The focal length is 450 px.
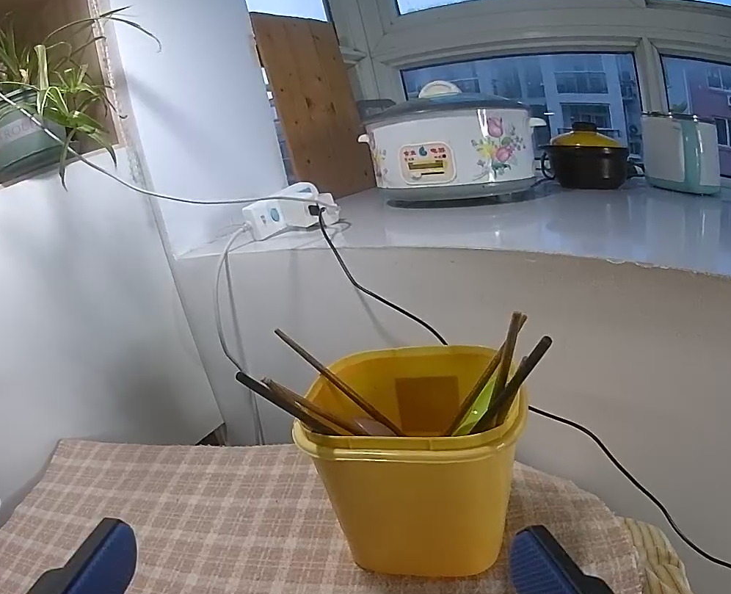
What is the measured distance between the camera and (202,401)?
0.743 m

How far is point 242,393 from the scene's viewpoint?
0.712 metres

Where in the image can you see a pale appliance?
(679, 153)

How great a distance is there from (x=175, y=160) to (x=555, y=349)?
1.994 ft

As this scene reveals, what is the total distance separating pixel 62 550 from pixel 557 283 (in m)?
0.553

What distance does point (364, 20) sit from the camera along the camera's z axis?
108.9cm

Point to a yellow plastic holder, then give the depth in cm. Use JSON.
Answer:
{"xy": [420, 482], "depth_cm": 24.0}

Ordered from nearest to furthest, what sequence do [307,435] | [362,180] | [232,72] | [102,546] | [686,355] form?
[102,546], [307,435], [686,355], [232,72], [362,180]

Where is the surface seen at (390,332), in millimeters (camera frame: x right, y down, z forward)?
(27, 40, 501)

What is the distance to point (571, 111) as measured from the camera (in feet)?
3.218

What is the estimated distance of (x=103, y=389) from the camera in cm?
58.1

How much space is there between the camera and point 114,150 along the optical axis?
575mm

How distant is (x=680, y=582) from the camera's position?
218 mm

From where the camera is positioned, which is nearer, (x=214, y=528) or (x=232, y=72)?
(x=214, y=528)

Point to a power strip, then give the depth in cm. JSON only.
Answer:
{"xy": [288, 215], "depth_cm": 63.5}

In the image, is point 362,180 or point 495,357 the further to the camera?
point 362,180

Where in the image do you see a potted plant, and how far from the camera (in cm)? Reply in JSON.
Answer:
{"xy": [21, 114], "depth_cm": 43.4}

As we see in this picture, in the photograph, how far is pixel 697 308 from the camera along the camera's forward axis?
1.004 feet

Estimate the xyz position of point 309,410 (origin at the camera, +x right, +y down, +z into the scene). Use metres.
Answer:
(-0.036, 0.073, 0.286)

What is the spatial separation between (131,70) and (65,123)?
274 millimetres

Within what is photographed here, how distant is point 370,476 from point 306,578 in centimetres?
13.5

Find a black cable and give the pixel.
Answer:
[645,490]

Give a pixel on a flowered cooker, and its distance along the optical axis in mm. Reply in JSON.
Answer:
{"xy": [448, 153], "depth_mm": 598}
